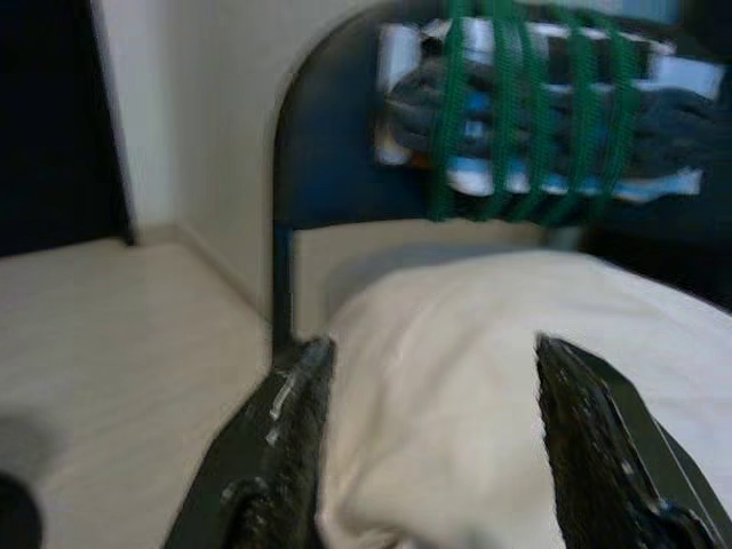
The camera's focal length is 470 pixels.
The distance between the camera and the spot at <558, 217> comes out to 15.2 in.
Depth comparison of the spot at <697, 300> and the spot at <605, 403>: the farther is the spot at <697, 300>.
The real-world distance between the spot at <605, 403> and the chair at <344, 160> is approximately 11.8 in.
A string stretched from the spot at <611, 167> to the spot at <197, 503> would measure 14.8 in.
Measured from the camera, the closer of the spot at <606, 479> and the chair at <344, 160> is the spot at <606, 479>.
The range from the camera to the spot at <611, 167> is 14.0 in.
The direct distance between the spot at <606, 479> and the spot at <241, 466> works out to 2.2 in.
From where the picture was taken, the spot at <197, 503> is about 2.6 in away.
